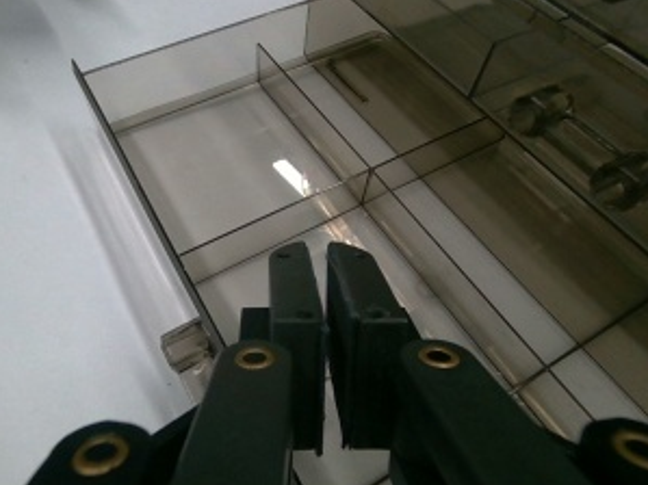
Between the point at column 100, row 260 and the point at column 397, row 109, the one that comes first in depth is the point at column 100, row 260.
Measured from the camera, the point at column 146, row 269 is 0.140 m away.
Behind the point at column 447, row 304, at a greater camera distance, sits the point at column 85, row 109, by 0.029 m.
The camera sees the point at column 523, row 83 at a depth of 0.125 m.
The segment joining the point at column 523, row 83 and the point at column 100, row 260 has a length of 0.129 m.
Looking through the camera, the point at column 382, row 44 is about 0.213 m away.
Measured in 3D, the distance from the point at column 85, row 109 to the point at column 447, row 304 is 0.151 m.
